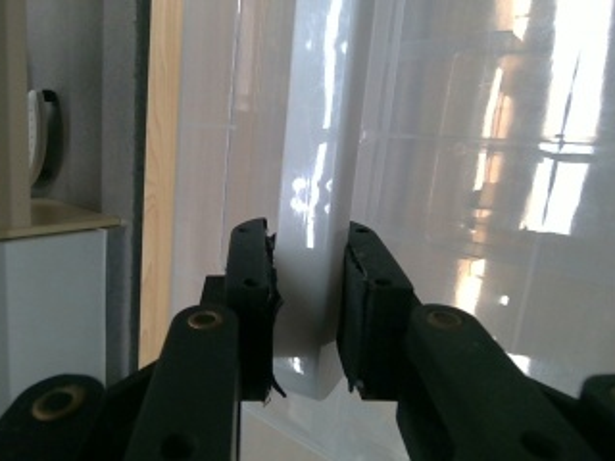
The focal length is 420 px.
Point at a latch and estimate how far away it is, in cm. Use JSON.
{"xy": [310, 325], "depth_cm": 9.5}
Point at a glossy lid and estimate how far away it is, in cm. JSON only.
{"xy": [500, 193], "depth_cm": 25.8}
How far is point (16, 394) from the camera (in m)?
1.33
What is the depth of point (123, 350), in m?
1.60
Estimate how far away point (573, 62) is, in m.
0.23
